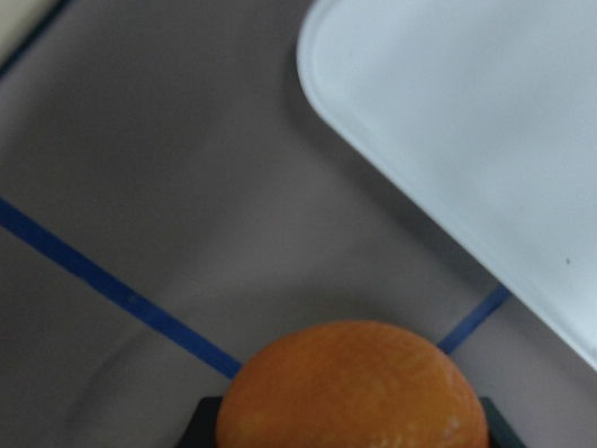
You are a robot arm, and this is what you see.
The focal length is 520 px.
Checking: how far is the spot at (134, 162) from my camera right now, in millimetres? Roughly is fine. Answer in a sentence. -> In this image, the depth of the spot at (134, 162) is roughly 218 mm.
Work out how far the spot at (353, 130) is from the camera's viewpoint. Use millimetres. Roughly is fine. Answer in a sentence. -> The camera sees the spot at (353, 130) at a depth of 227 mm.
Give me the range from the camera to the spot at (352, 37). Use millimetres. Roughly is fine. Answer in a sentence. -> The distance between the lens and the spot at (352, 37) is 218 mm.
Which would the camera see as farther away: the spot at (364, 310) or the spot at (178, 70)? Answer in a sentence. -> In this photo, of the spot at (364, 310) and the spot at (178, 70), the more distant one is the spot at (364, 310).
